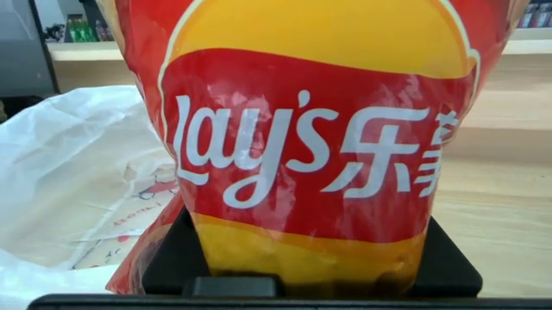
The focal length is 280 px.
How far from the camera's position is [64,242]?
32.5cm

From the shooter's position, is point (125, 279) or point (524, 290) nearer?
point (125, 279)

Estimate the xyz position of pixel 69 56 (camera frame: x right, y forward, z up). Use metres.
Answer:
(-0.391, 0.523, 0.188)

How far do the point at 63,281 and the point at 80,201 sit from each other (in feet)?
0.58

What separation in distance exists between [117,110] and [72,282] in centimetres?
21.6

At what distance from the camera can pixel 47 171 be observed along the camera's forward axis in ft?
1.11

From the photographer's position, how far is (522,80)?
1.517 ft

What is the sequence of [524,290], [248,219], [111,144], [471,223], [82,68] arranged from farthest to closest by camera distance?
[82,68]
[111,144]
[471,223]
[524,290]
[248,219]

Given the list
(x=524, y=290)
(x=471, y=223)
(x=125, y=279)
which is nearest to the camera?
(x=125, y=279)

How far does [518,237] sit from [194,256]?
1.235 ft

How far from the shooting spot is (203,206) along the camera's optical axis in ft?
0.20

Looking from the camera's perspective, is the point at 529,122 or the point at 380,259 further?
the point at 529,122

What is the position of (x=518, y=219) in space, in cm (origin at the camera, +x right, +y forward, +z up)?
(28.6, 33.1, -7.5)

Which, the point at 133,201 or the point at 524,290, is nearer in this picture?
the point at 524,290

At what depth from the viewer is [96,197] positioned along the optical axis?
39.5 cm

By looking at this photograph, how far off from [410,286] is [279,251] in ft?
0.11

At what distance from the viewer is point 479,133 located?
1.659 feet

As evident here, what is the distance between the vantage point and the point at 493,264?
281 mm

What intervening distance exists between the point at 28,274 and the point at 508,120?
0.70 m

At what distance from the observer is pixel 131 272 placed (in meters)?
0.11

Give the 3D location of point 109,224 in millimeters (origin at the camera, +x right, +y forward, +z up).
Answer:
(-210, 352, -86)

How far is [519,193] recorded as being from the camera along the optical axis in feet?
1.21

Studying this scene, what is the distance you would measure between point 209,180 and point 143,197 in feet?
1.26
